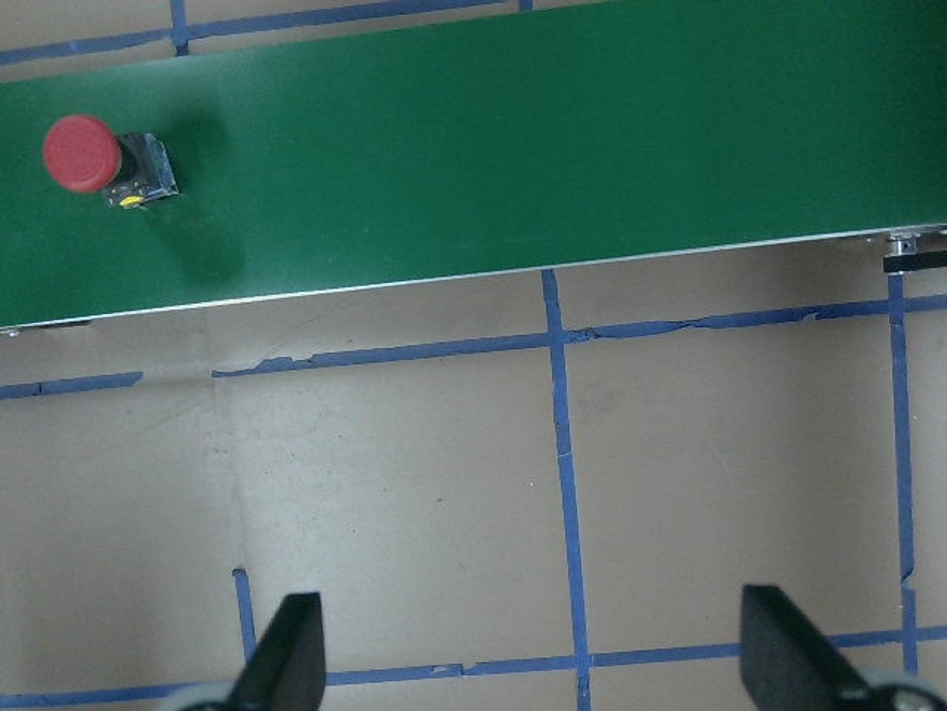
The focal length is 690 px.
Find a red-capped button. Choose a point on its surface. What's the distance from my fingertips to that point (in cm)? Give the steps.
Where the fingertips would meet: at (527, 603), depth ≈ 16.0 cm
Red-capped button: at (80, 147), depth ≈ 35.6 cm
Ahead = object depth - fingertip depth = 35.6 - 16.0 = 19.6 cm
Right of the fingertips ≈ -21.8 cm
Down from the fingertips ≈ -16.6 cm
Total distance = √(ahead² + right² + down²) = √(19.6² + (-21.8)² + (-16.6)²) = 33.7 cm
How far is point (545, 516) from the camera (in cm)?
50.1
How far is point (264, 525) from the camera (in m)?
0.509
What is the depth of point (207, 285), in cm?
42.1
